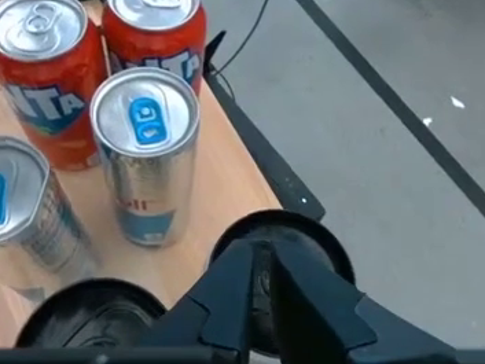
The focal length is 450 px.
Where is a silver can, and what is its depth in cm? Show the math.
Pixel: (144, 103)
Opposite edges: (102, 156), (194, 156)
Apparent size = 194 - 102 = 92 px
True size ≈ 4.5 cm
Depth = focal length · true size / apparent size = 450 · 4.5 / 92 = 22.0 cm
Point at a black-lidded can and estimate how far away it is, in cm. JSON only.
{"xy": [102, 313], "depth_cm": 15.2}
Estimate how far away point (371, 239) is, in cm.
142.4
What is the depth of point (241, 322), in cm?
6.6
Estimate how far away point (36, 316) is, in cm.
14.9
